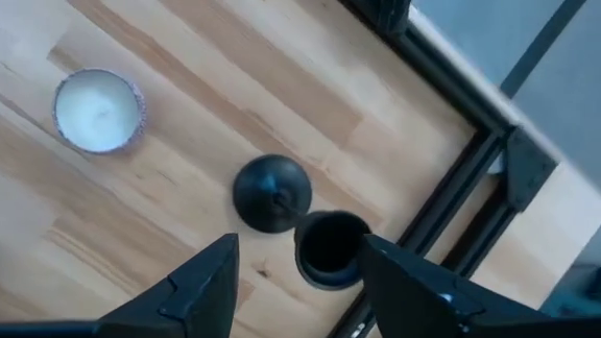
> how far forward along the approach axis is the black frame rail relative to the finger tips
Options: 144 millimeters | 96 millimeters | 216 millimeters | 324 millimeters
216 millimeters
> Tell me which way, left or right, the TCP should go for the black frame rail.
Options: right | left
right
